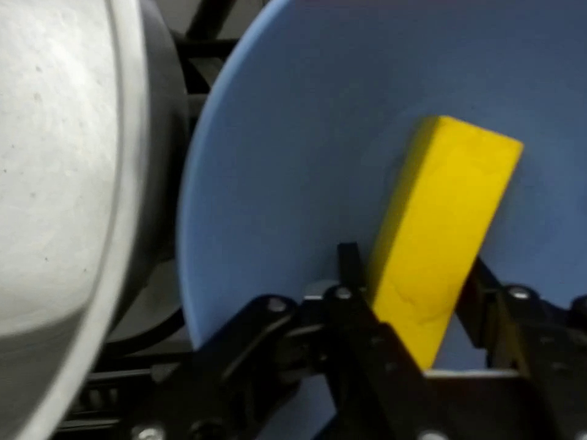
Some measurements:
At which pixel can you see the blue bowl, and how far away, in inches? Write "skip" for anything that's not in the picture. (282, 153), 5.3 inches
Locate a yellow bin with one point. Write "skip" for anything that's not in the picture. skip
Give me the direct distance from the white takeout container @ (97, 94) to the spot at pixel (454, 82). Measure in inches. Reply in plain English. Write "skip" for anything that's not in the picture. skip
